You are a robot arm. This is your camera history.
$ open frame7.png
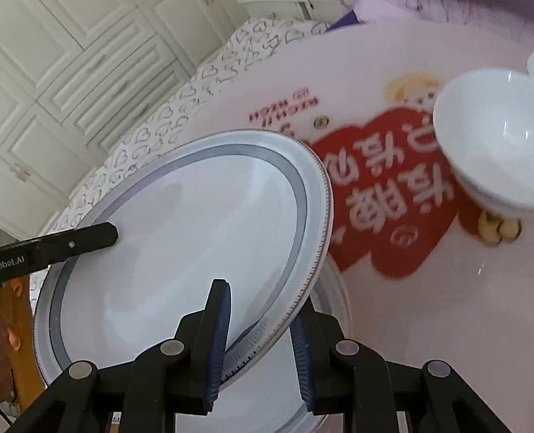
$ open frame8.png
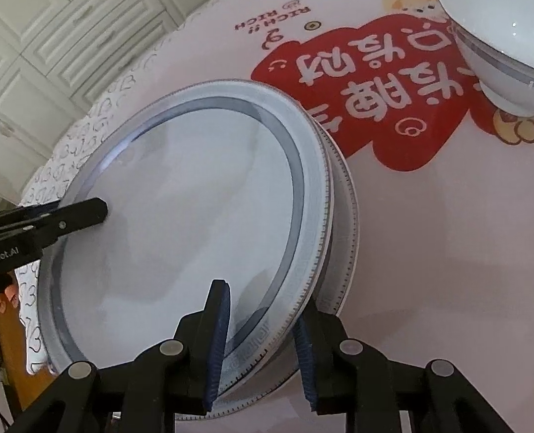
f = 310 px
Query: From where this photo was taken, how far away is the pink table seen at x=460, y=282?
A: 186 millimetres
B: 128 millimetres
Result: B: 128 millimetres
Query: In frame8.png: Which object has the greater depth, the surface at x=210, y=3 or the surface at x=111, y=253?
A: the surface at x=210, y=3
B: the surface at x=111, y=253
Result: A: the surface at x=210, y=3
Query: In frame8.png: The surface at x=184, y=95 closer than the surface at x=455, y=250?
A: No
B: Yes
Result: A: No
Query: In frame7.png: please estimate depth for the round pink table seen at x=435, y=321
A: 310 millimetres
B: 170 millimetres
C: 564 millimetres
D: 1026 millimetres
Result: B: 170 millimetres
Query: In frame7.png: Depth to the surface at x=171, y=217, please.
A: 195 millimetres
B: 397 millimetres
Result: A: 195 millimetres
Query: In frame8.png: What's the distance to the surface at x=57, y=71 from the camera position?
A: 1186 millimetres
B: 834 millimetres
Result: A: 1186 millimetres
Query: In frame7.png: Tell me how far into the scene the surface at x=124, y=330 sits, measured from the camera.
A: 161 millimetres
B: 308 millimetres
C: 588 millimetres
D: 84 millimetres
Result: A: 161 millimetres
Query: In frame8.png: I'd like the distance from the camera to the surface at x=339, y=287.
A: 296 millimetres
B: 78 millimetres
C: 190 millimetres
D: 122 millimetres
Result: D: 122 millimetres
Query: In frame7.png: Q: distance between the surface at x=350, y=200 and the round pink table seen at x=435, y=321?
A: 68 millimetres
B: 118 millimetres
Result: B: 118 millimetres
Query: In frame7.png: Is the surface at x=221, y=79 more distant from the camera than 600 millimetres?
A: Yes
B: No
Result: A: Yes
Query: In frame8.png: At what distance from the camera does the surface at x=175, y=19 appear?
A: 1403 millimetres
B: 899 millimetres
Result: A: 1403 millimetres
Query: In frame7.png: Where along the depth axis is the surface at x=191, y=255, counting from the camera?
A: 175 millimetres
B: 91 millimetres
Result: A: 175 millimetres
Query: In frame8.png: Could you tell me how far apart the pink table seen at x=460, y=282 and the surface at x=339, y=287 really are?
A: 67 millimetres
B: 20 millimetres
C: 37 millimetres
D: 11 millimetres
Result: A: 67 millimetres
